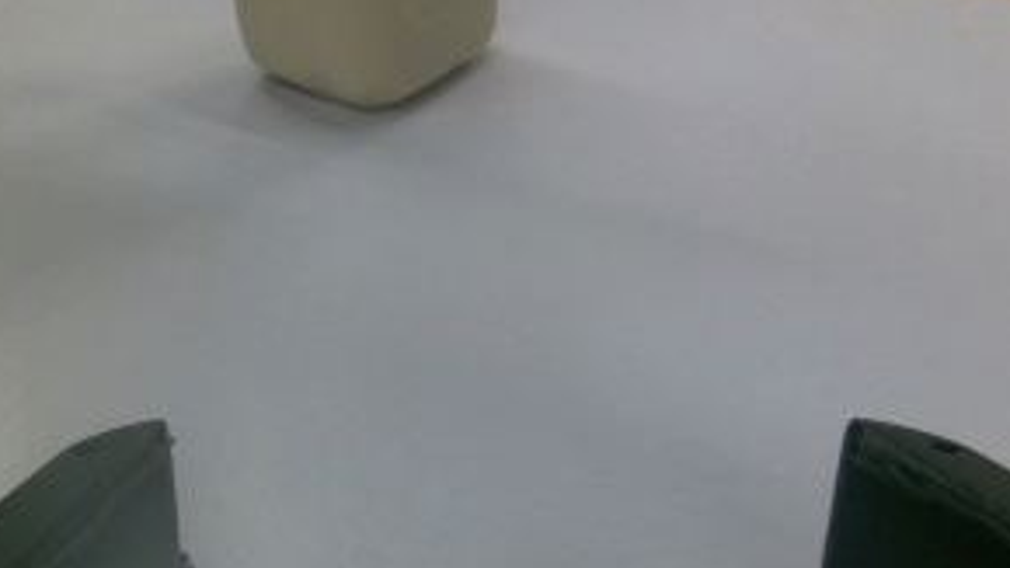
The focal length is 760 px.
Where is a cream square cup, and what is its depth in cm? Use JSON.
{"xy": [356, 43], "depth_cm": 25.2}
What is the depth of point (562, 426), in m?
0.175
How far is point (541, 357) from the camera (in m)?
0.190
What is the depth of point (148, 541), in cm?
8.5
